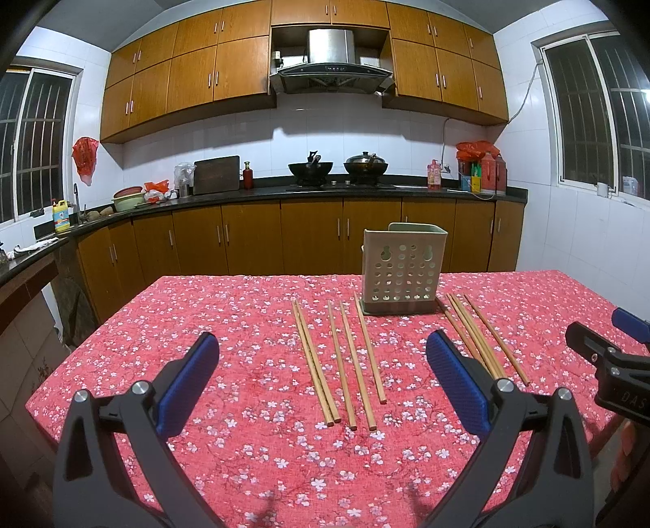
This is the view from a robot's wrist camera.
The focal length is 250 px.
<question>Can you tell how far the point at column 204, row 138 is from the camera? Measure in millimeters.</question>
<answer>1797 millimetres</answer>
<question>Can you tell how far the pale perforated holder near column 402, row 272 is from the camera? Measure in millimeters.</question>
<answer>384 millimetres</answer>
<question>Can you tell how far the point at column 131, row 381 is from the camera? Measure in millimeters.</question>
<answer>229 millimetres</answer>
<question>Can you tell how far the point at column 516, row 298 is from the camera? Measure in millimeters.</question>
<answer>429 millimetres</answer>
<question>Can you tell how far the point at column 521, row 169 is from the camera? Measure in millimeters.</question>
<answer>1509 millimetres</answer>
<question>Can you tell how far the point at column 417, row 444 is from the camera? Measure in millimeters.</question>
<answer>179 millimetres</answer>
